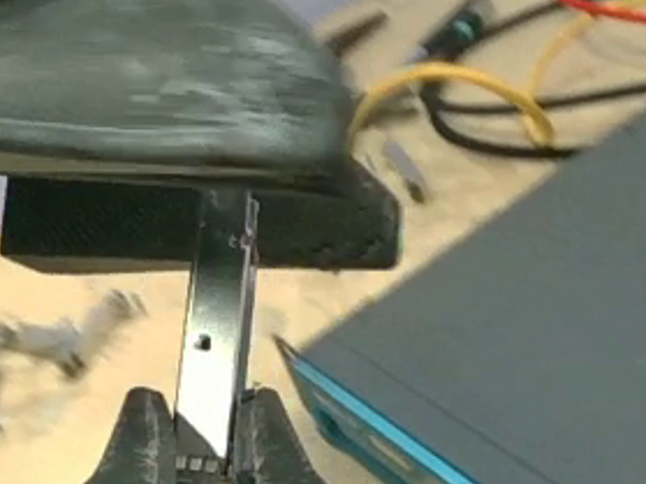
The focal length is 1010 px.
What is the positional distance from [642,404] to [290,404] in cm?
16.8

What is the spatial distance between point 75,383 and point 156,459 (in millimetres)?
429

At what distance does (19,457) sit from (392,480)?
0.655 feet

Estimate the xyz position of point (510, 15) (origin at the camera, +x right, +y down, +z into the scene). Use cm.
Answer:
(12.7, -15.6, 72.4)

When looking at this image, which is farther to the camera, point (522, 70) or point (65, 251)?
point (522, 70)

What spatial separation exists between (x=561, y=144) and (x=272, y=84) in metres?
0.466

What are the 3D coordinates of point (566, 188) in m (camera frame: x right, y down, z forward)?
(0.102, -0.022, 0.445)

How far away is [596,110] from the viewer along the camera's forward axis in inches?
22.76

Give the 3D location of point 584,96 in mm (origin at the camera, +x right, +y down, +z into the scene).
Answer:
(139, -77, 563)

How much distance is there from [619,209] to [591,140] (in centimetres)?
14.2

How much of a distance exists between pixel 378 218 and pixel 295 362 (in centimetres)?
24.1

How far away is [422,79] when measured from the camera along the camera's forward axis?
65.2cm

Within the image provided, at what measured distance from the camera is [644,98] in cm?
57.3

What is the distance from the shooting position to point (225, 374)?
136 millimetres

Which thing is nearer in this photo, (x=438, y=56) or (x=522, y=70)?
(x=522, y=70)

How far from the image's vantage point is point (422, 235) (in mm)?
529

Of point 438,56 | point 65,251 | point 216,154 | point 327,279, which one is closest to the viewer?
point 216,154

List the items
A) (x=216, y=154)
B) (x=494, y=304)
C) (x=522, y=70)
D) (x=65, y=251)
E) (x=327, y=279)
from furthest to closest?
(x=522, y=70) > (x=327, y=279) > (x=494, y=304) > (x=65, y=251) > (x=216, y=154)

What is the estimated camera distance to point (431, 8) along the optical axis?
776 mm

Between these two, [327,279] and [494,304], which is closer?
[494,304]

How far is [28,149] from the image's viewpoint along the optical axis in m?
0.116

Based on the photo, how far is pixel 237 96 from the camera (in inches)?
4.57

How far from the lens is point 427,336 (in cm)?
39.0
